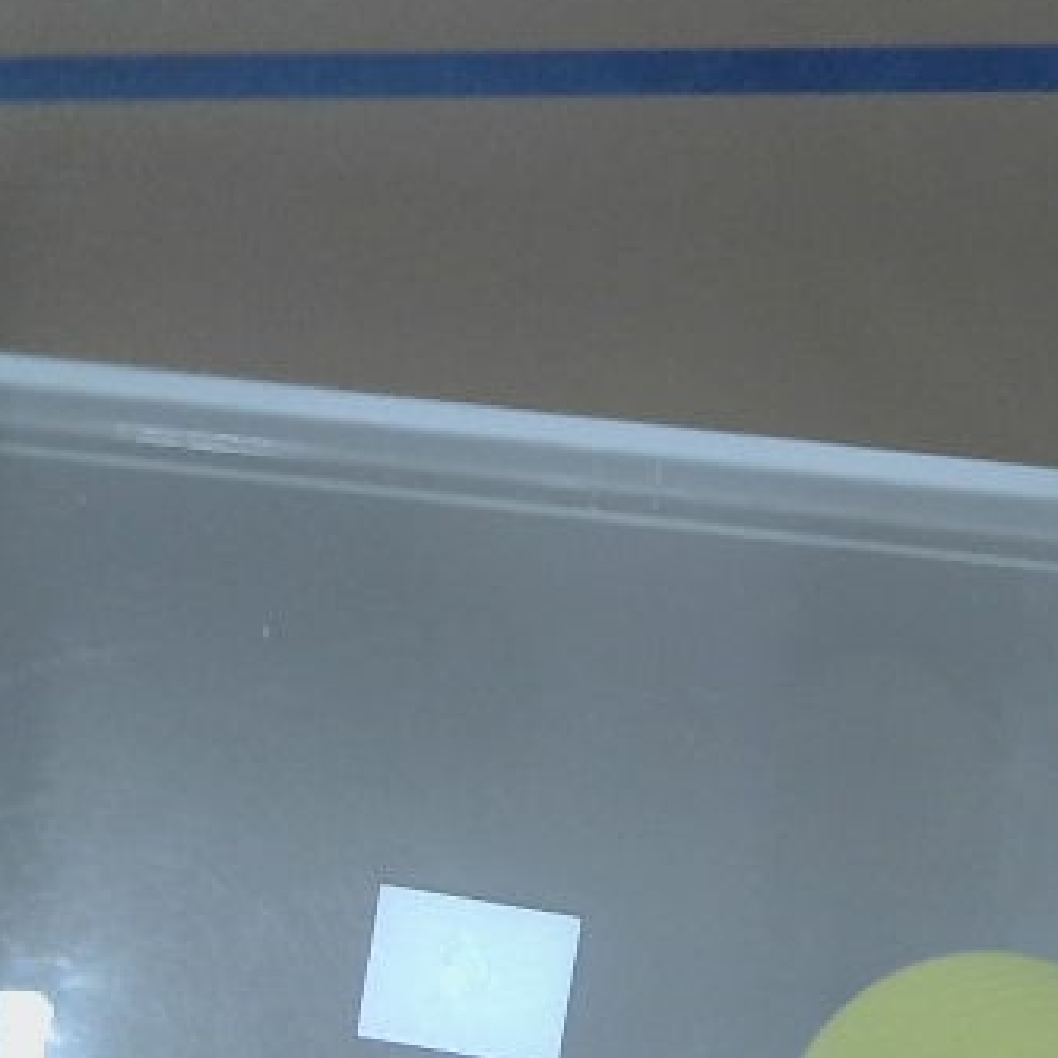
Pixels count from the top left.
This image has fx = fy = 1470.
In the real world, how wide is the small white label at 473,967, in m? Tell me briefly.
The real width of the small white label at 473,967 is roughly 0.044 meters.

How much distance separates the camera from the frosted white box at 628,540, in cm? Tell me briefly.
In this image, the depth of the frosted white box at 628,540 is roughly 31.4 centimeters.

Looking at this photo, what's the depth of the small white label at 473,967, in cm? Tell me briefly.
The small white label at 473,967 has a depth from the camera of 32.1 centimeters.

